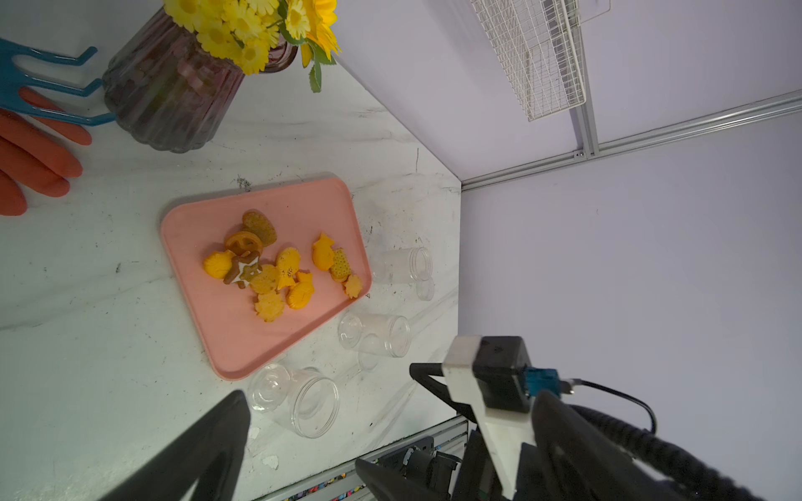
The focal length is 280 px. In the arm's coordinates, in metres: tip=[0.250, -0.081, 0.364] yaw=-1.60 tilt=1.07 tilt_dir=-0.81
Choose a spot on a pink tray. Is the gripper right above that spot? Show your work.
Pink tray: at (305, 209)
Spot straight below the gripper: (144, 340)
Gap right in the picture ≈ 0.185 m
Gap up in the picture ≈ 0.187 m
Picture right, in the arm's axes = (cos(yaw), sin(yaw)) = (cos(-1.60), sin(-1.60)) = (-0.029, -1.000)
Picture up, in the arm's axes = (-sin(yaw), cos(yaw)) = (1.000, -0.029)
Move = gap right * picture right + gap up * picture up = 0.185 * (-0.029, -1.000) + 0.187 * (1.000, -0.029) = (0.182, -0.190) m
New position = tip + move = (0.250, -0.081) + (0.182, -0.190) = (0.432, -0.271) m
Distance to move = sqrt(0.182^2 + (-0.190)^2) = 0.263 m
Lined up (within 0.02 m)? 0.263 >= 0.02, so no
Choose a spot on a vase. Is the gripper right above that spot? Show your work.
Vase: at (171, 87)
Spot straight below the gripper: (144, 340)
Gap right in the picture ≈ -0.033 m, after correcting for the viewing angle (in raw pixels, the point is right of the landing spot)
Gap up in the picture ≈ 0.212 m
Picture right, in the arm's axes = (cos(yaw), sin(yaw)) = (cos(-1.60), sin(-1.60)) = (-0.029, -1.000)
Picture up, in the arm's axes = (-sin(yaw), cos(yaw)) = (1.000, -0.029)
Move = gap right * picture right + gap up * picture up = -0.033 * (-0.029, -1.000) + 0.212 * (1.000, -0.029) = (0.213, 0.027) m
New position = tip + move = (0.250, -0.081) + (0.213, 0.027) = (0.463, -0.054) m
Distance to move = sqrt(0.213^2 + 0.027^2) = 0.215 m
Lined up (within 0.02 m)? 0.215 >= 0.02, so no
